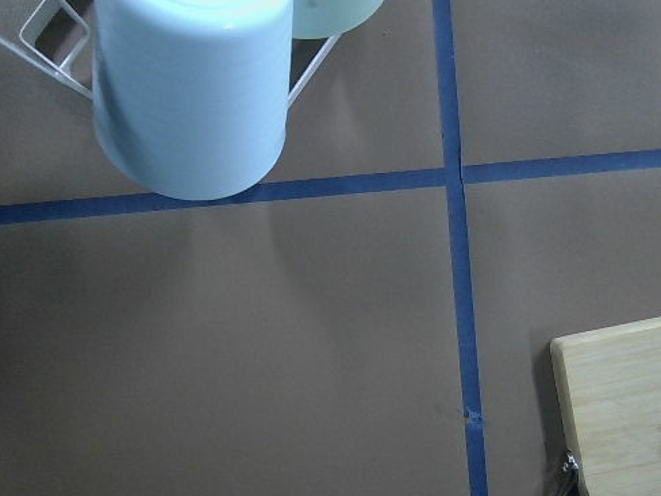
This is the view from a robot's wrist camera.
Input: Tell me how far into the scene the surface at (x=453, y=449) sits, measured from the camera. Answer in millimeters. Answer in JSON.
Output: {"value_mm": 339}
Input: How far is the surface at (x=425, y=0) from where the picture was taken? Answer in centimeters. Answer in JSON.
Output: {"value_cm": 34.3}
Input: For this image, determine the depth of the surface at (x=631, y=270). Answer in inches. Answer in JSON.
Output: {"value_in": 13.4}
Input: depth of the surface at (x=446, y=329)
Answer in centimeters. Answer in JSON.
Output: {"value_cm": 34.0}
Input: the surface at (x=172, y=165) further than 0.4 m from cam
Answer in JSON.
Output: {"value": false}
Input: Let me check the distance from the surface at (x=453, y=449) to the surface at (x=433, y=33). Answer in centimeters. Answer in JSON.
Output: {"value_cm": 22.7}
